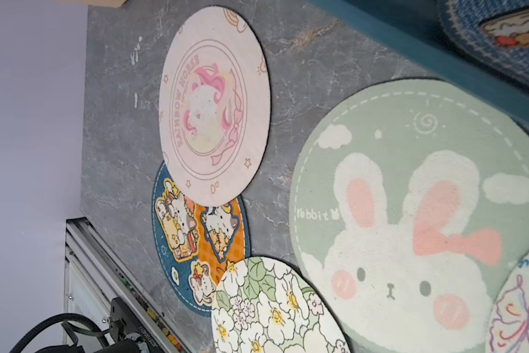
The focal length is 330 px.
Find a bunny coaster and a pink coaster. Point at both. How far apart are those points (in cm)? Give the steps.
Bunny coaster: at (425, 203), depth ≈ 20.3 cm
Pink coaster: at (214, 106), depth ≈ 31.1 cm
Gap across the image ≈ 18.0 cm
Depth gap = 31.1 - 20.3 = 10.8 cm
Straight-line distance = √(gap across the image² + depth gap²) = √(18.0² + 10.8²) = 21.0 cm
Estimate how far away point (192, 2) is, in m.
0.316
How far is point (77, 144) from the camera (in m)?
0.554
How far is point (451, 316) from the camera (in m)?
0.201
